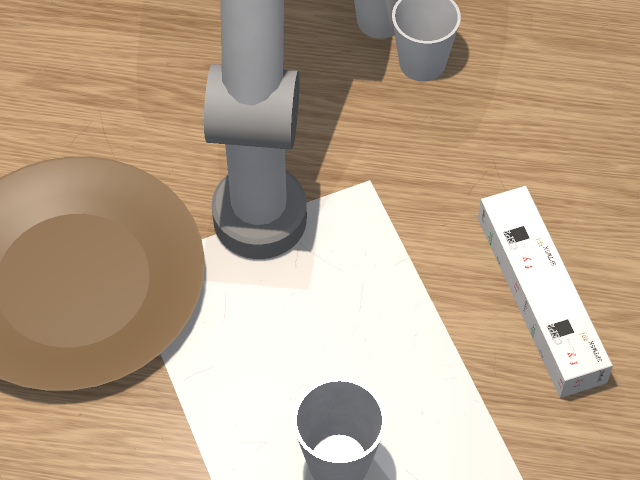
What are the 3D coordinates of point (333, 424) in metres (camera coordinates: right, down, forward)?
(0.012, 0.161, 1.402)

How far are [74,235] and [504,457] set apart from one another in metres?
0.454

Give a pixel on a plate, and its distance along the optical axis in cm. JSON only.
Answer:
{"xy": [91, 272], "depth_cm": 150.1}

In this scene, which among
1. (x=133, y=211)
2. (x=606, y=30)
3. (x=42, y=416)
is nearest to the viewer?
(x=42, y=416)

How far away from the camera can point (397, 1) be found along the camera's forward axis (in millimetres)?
1574

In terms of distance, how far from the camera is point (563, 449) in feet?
4.634

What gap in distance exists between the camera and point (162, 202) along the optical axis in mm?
1522

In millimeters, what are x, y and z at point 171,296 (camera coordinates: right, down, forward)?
(-136, 52, 1477)

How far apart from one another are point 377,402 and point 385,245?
0.731 feet

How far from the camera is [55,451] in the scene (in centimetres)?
141.3

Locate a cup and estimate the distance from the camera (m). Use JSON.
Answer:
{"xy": [424, 27], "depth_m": 1.618}

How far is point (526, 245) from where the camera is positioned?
1.476m

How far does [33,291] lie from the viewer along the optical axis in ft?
4.891

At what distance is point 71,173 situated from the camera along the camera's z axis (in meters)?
1.541

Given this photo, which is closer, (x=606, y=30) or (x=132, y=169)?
(x=132, y=169)

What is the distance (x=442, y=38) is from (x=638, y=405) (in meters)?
0.397

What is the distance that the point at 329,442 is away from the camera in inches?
55.59

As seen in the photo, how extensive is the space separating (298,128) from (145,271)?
0.217 meters

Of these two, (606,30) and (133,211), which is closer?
(133,211)
